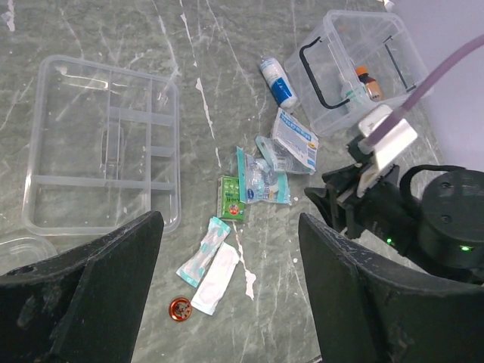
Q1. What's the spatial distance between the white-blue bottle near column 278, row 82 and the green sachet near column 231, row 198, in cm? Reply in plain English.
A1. A string stretched from the white-blue bottle near column 278, row 82 to the green sachet near column 231, row 198 would measure 21.7cm.

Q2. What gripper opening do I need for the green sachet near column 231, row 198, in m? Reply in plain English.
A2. The green sachet near column 231, row 198 measures 0.028m across.

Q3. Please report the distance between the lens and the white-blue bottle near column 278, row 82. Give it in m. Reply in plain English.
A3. Measured from the camera, the white-blue bottle near column 278, row 82 is 0.481m away.

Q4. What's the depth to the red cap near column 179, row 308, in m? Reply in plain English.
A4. The red cap near column 179, row 308 appears at a camera distance of 0.339m.

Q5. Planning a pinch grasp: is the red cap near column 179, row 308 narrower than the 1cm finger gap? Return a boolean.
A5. False

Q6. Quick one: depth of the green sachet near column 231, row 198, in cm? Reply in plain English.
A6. In camera coordinates, the green sachet near column 231, row 198 has a depth of 39.2cm.

